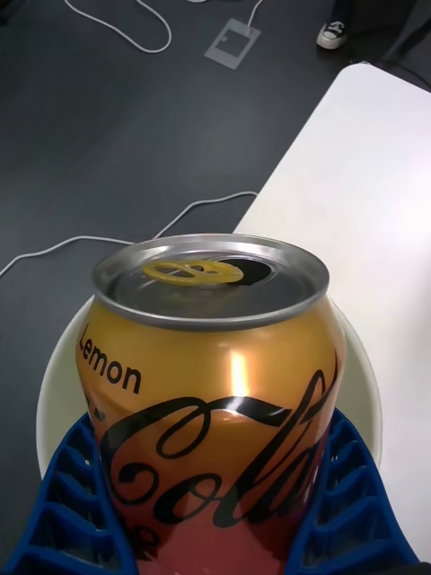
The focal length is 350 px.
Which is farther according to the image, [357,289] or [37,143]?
[37,143]

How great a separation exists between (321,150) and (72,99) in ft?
4.652

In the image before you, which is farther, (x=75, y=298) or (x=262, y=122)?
(x=262, y=122)

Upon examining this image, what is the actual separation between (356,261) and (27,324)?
117.6 cm

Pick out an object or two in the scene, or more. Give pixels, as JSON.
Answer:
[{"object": "can", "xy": [210, 394]}]

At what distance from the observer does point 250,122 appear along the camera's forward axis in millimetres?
1480

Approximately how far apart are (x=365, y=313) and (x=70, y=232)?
1218 mm

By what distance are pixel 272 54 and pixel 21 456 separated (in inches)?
73.66

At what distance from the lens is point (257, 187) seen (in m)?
1.409

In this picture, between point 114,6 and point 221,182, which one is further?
point 114,6

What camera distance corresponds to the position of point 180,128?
1481 mm

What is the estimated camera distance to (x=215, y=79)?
1.537 meters

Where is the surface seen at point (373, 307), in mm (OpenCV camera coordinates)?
(212, 24, 465)

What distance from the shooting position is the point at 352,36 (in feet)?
5.212

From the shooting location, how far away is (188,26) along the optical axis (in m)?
1.611

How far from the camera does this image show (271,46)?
157.5cm

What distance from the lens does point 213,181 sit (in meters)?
1.419

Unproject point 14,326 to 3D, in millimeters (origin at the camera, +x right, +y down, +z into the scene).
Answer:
(-716, 133, 1260)
